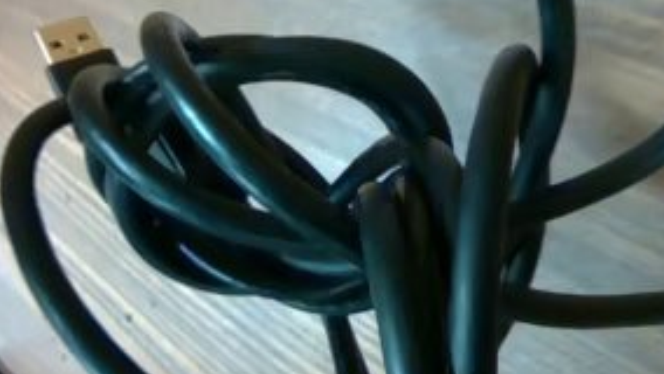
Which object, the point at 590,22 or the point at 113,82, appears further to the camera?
the point at 590,22

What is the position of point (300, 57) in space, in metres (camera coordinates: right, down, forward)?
(-0.005, -0.021, 0.126)

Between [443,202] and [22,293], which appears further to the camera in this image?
[22,293]

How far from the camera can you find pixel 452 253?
9.0 cm

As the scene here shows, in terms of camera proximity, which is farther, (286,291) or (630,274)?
(630,274)

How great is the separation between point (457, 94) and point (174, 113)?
114 mm

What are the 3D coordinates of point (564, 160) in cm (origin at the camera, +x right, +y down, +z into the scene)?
(6.1, -0.7, 19.2)

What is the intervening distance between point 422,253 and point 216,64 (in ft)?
0.17

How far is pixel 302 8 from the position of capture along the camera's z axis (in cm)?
24.6

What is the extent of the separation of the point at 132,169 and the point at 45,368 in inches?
16.03

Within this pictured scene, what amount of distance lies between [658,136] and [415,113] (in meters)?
0.06

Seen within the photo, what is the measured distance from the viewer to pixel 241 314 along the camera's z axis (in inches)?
12.50

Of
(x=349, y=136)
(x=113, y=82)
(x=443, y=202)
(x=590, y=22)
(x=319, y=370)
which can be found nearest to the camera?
(x=443, y=202)

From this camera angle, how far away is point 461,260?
87 millimetres

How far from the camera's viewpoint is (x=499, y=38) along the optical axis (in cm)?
19.7

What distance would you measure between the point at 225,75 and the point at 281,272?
0.03m

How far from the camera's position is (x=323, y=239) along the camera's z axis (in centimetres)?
10.9

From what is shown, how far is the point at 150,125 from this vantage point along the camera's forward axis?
0.398 feet

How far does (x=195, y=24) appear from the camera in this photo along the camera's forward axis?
0.942 ft

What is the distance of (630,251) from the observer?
0.608 ft

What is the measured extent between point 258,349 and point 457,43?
16.4 cm

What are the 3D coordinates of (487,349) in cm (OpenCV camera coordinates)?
(1.8, 1.8, 8.4)

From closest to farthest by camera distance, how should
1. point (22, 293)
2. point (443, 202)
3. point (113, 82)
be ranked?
point (443, 202)
point (113, 82)
point (22, 293)
